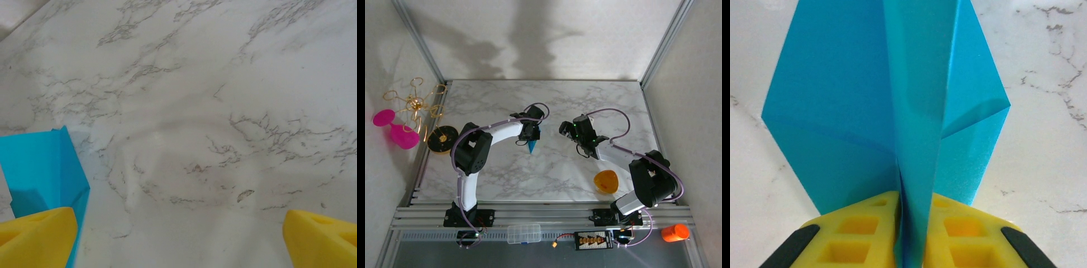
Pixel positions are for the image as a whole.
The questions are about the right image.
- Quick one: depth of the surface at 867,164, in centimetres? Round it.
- about 9 cm
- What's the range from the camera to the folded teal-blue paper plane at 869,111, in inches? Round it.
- about 4 in
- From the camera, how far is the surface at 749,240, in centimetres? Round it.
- about 10 cm
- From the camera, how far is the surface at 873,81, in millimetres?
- about 88 mm
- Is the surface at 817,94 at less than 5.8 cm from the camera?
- no
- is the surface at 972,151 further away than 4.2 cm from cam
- yes
